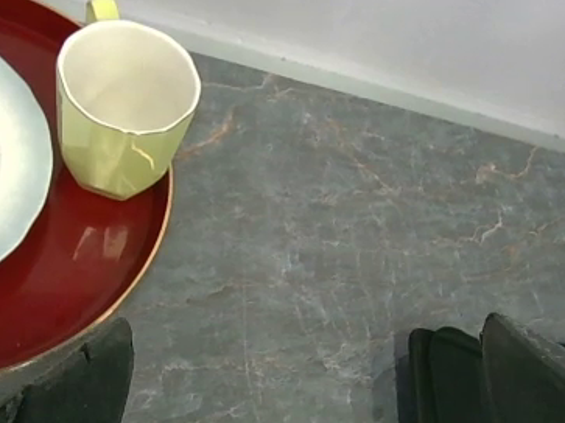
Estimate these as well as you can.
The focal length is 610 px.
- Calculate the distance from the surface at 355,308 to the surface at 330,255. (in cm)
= 4.9
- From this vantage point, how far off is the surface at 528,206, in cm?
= 61.8
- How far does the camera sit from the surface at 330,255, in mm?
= 510
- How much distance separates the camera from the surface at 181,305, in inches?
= 17.7
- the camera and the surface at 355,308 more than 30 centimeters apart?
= yes
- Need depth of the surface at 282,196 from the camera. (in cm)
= 51.9
